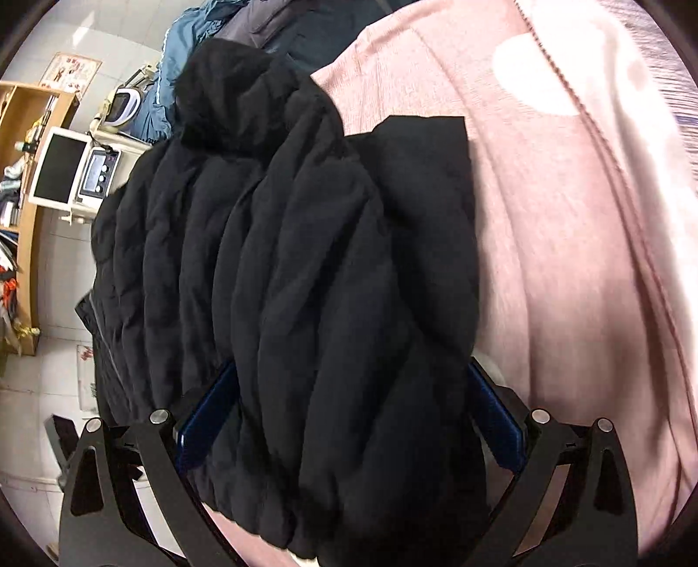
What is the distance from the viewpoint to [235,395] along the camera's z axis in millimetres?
99

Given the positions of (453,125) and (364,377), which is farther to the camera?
(453,125)

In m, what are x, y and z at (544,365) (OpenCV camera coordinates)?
(0.082, 0.034, 0.088)

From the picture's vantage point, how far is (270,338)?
0.274ft

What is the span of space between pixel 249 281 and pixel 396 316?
2.11 inches

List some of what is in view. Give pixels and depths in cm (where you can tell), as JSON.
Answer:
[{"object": "white monitor", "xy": [59, 173]}, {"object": "jacket", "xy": [304, 261], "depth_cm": 8.6}]

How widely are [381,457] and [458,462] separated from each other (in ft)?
0.14

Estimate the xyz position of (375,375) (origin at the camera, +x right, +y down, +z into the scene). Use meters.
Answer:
(0.008, 0.027, 0.076)

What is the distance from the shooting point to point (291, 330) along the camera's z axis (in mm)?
83

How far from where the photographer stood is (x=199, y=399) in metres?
0.08

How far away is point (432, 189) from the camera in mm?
105

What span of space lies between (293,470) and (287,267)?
73 mm

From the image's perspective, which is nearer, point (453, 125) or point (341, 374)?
point (341, 374)

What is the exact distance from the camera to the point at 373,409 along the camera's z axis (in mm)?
75

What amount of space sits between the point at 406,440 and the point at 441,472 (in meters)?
0.02

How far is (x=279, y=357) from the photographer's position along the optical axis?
82mm

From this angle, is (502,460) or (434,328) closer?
(502,460)

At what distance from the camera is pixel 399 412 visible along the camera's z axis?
0.07 m
